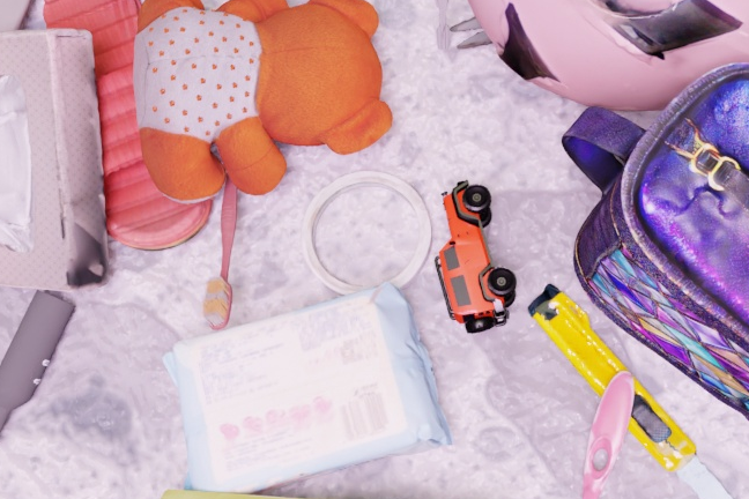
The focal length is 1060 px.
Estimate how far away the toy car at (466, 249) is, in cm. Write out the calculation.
Opposite edges: (457, 183), (500, 325)
True span: about 10.0 cm
Apparent span = sqrt((500 - 457)^2 + (325 - 183)^2) = 148 px
Distance = focal length * true span / apparent span = 1060 * 10.0 / 148 = 71.6 cm
